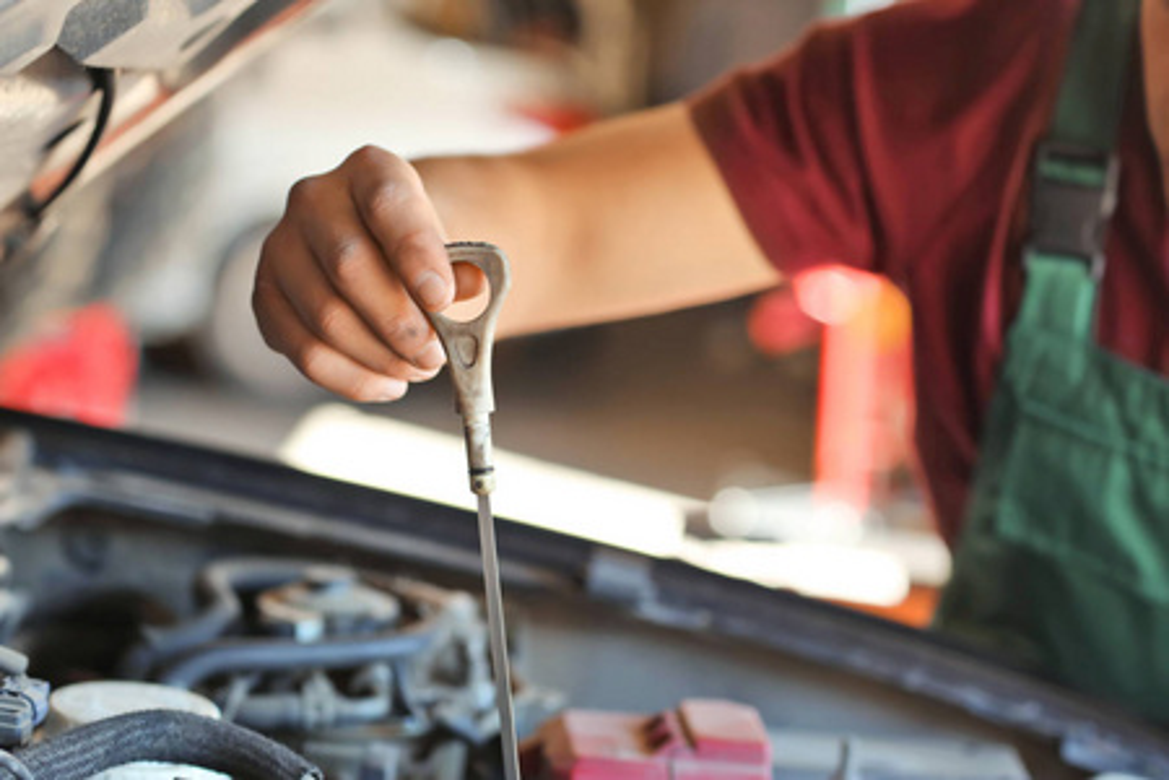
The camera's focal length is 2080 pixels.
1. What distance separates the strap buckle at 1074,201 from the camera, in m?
Estimated at 1.146 metres.
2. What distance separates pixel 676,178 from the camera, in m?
Estimated at 1.181 metres.
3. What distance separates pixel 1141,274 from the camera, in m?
Estimated at 1.154 metres.
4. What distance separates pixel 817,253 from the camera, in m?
Estimated at 1.251 metres.
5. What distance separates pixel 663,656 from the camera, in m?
Estimated at 1.083 metres.
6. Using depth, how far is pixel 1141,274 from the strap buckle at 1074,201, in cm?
Straight line: 5.6 centimetres.
